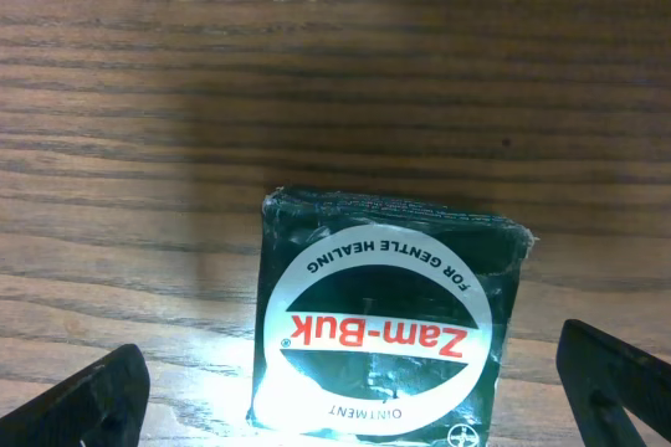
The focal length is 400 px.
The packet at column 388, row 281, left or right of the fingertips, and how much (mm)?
Right 12 mm.
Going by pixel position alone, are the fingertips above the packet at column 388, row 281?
No.
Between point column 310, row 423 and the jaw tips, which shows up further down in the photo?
Point column 310, row 423.
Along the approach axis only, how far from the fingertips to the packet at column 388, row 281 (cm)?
0.9 cm.
